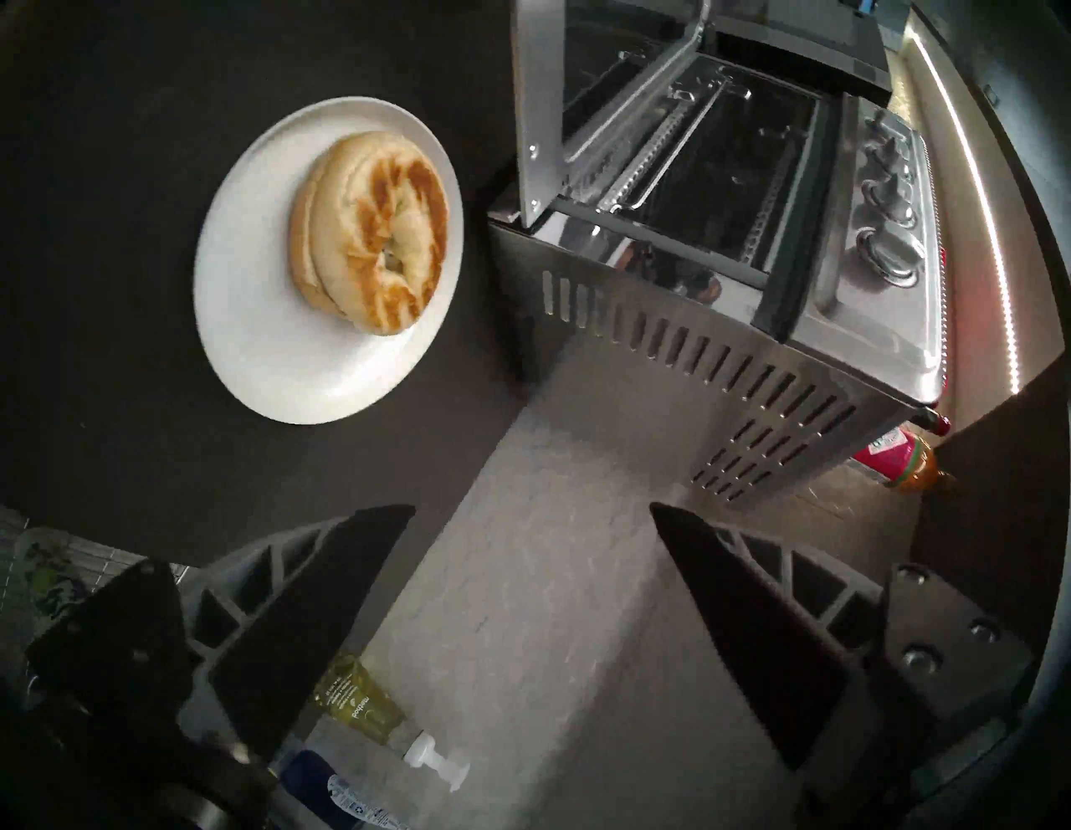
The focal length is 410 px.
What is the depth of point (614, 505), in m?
0.567
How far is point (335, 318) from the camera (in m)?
0.234
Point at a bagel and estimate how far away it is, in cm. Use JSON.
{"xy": [370, 232], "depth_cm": 18.7}
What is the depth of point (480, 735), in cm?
44.6
